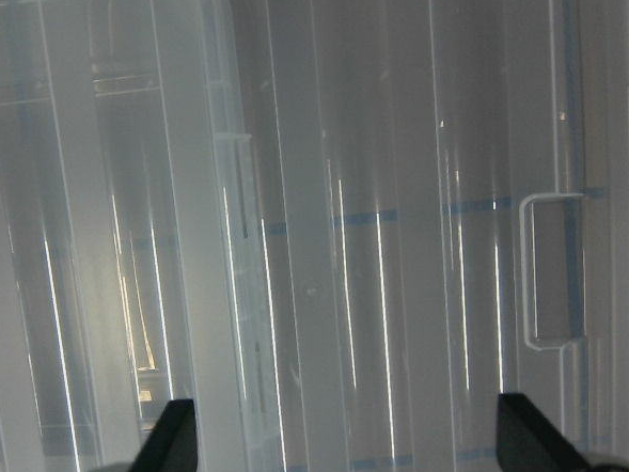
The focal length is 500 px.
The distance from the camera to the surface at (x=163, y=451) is 4.7 inches.
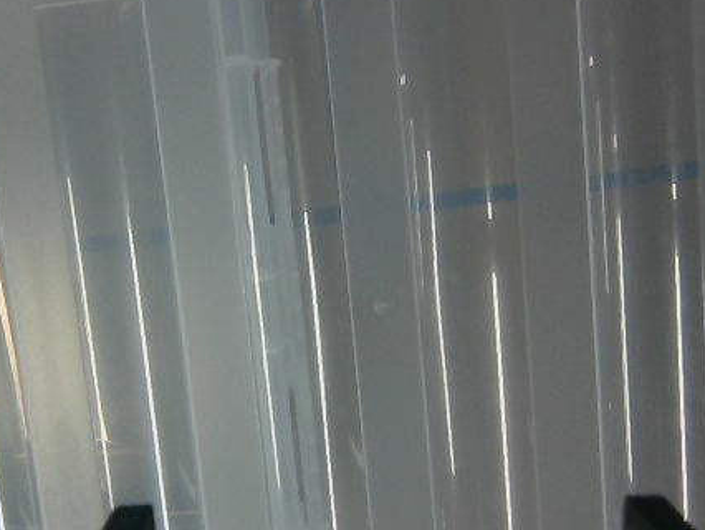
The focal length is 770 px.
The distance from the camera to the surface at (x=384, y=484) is 18.6 inches.
